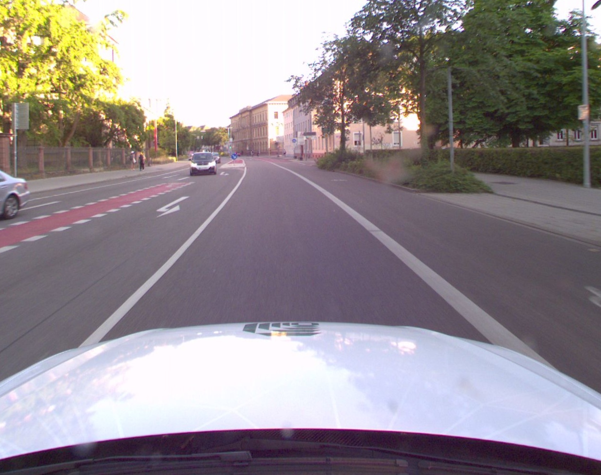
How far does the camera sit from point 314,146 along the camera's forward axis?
258 feet

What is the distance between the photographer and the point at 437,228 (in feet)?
29.9

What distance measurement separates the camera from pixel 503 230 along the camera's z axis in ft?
29.3

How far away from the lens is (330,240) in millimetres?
7965

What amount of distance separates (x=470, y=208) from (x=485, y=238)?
176 inches

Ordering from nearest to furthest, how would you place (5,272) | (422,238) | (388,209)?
1. (5,272)
2. (422,238)
3. (388,209)

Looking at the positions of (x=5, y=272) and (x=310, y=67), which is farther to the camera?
(x=310, y=67)

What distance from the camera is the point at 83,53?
3056 centimetres

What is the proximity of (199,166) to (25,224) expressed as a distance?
2116 centimetres

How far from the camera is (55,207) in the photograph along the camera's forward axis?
13974mm

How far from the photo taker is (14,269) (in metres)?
6.36

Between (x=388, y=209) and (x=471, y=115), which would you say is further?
(x=471, y=115)

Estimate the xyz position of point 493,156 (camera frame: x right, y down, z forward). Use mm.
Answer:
(9770, -4123, 23878)

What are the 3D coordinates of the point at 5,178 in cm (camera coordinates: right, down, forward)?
(-746, -145, 1124)

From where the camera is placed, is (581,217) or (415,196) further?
(415,196)

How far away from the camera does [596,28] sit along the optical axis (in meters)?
26.2

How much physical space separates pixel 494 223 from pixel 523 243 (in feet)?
7.47

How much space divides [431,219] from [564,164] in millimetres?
11288

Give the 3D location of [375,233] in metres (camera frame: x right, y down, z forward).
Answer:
(1.33, -0.12, 8.65)

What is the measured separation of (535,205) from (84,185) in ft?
72.3

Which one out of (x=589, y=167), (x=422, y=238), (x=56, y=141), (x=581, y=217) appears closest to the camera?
(x=422, y=238)

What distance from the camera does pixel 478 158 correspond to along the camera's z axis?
997 inches

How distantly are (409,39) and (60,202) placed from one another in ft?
44.8
